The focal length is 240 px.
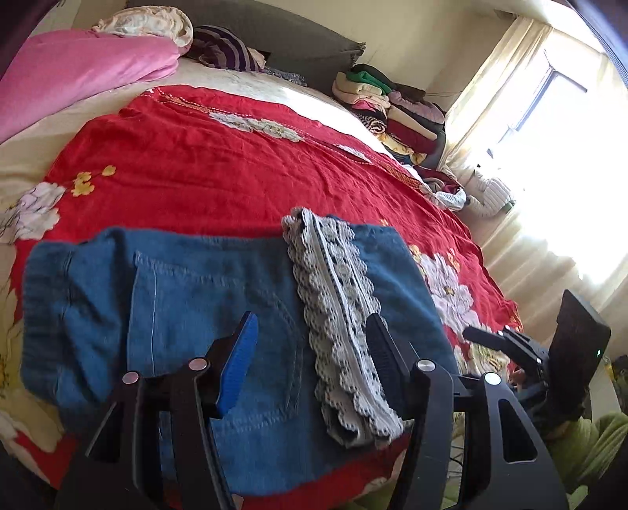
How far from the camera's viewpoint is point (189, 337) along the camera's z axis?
11.5cm

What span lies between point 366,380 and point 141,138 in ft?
1.126

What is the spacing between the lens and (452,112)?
1.545 m

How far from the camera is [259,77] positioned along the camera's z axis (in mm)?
1109

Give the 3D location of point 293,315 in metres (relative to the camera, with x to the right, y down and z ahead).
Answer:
(-0.013, 0.040, 0.165)

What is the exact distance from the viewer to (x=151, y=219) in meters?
0.174

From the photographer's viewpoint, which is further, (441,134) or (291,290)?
(441,134)

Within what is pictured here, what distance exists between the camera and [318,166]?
39.0 cm

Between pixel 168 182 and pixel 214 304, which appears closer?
pixel 214 304

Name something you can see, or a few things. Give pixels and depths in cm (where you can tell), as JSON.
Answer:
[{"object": "white lace strip", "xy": [337, 297]}, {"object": "red bedspread", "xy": [220, 172], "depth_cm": 25.2}, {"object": "blue denim pants", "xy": [204, 297], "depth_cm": 14.1}]

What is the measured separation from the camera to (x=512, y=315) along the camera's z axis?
1.304ft

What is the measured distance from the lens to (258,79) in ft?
3.346

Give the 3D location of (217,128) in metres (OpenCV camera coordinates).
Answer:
(-0.145, -0.199, 0.311)

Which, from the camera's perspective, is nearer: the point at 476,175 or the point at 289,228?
the point at 289,228

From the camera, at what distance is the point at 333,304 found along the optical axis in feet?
0.561

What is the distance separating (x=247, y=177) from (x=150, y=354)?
230 millimetres

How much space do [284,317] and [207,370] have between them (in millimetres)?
88

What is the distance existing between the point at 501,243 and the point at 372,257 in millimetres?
1616
